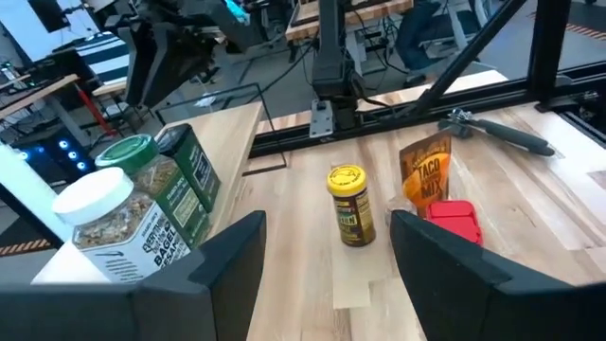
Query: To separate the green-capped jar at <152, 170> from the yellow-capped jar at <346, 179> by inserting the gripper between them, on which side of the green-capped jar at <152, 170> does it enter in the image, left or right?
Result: right
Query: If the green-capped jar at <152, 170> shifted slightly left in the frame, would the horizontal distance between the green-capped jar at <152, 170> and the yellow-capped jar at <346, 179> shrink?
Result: no
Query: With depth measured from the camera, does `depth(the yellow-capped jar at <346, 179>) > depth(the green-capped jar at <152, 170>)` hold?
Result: yes
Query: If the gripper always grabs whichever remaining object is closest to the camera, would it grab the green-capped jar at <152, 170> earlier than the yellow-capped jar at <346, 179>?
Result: yes
